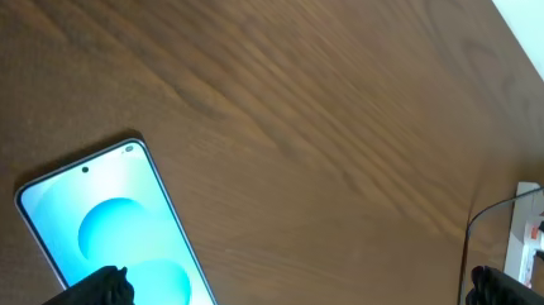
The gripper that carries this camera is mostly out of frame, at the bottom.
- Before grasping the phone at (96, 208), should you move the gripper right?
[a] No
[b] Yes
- a
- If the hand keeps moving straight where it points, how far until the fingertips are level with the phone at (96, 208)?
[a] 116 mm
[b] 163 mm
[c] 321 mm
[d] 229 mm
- a
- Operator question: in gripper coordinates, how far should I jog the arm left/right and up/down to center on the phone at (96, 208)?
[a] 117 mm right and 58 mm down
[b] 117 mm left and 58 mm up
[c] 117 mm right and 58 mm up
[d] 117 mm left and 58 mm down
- d
